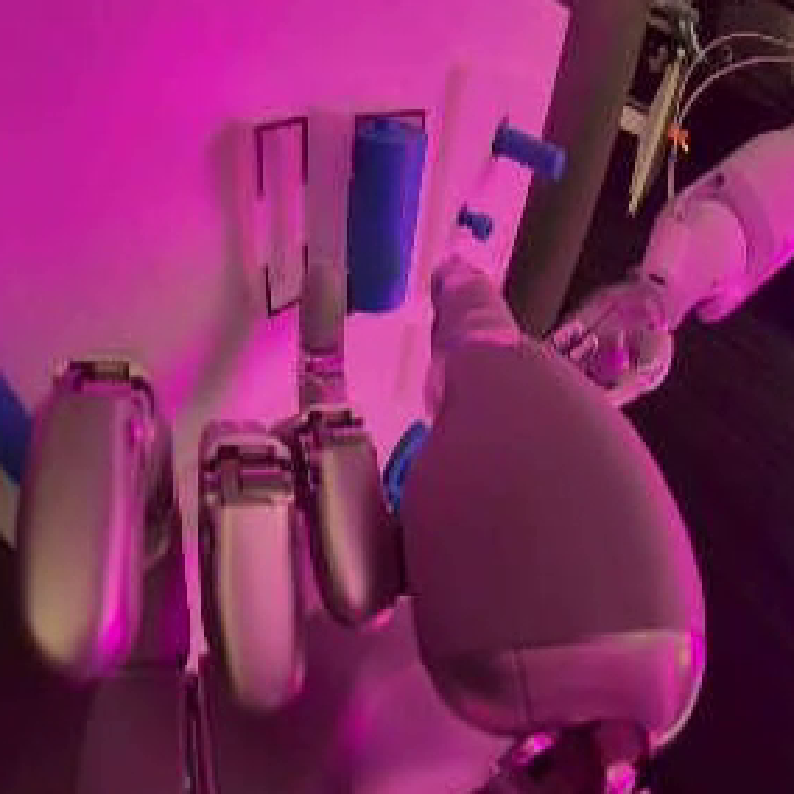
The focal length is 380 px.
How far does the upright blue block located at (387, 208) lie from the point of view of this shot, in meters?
0.130 meters or so.
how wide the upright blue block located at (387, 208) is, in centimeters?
Around 2.5 centimeters across.
